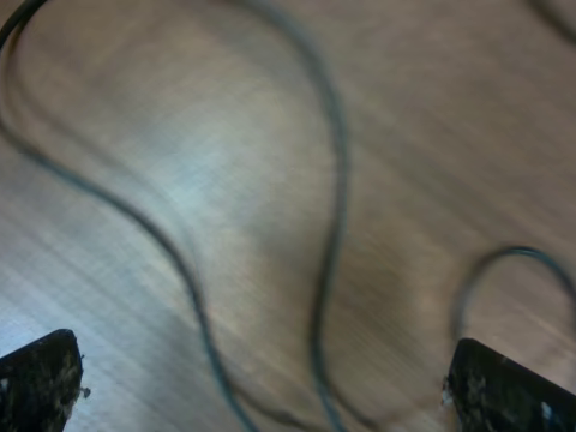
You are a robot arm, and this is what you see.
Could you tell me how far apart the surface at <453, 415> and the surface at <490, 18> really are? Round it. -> In the real scene, the surface at <453, 415> and the surface at <490, 18> are separated by 0.19 m, point to point.
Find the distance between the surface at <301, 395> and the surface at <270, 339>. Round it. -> Going straight from the surface at <301, 395> to the surface at <270, 339> covers 0.03 m.
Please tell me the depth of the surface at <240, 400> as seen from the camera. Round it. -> The camera is separated from the surface at <240, 400> by 0.17 m.
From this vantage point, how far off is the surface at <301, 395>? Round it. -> The image puts the surface at <301, 395> at a depth of 0.18 m.
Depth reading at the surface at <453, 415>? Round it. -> The surface at <453, 415> sits 0.18 m from the camera.
